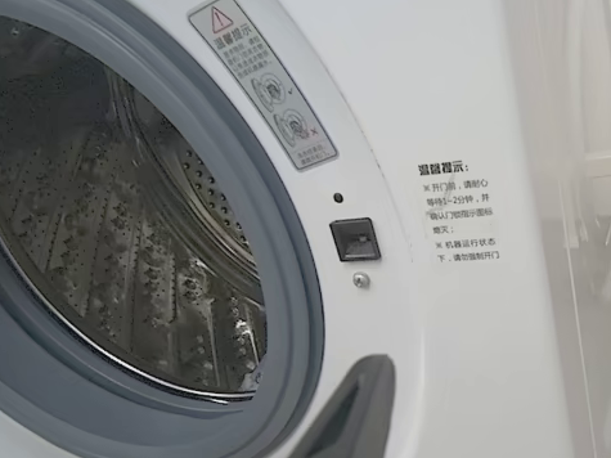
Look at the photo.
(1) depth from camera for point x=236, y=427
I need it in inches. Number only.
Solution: 16.5
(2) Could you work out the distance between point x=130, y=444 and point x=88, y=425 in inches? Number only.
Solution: 1.5
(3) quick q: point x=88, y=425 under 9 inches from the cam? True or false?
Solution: false
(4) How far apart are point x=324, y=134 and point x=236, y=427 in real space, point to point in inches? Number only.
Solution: 8.3
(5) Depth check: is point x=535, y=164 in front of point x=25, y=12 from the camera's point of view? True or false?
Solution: true
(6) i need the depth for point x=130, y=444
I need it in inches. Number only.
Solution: 19.4
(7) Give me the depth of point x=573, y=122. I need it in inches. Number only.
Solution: 12.4
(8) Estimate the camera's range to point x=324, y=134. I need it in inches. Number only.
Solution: 11.9
